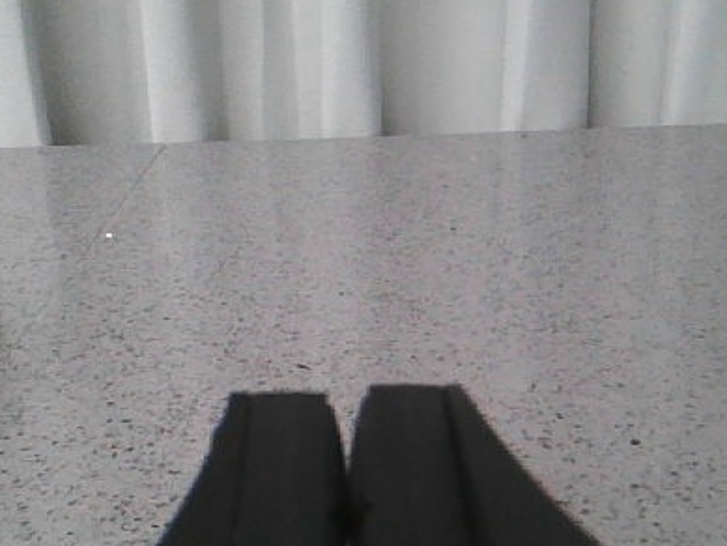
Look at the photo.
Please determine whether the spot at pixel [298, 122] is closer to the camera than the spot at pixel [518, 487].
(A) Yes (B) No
(B)
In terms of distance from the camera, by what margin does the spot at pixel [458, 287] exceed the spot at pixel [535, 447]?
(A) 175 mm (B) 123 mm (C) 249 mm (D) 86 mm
(B)
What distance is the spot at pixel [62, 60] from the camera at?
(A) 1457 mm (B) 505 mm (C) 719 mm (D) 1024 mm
(C)
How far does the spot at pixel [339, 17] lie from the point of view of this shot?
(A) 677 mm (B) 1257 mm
(A)
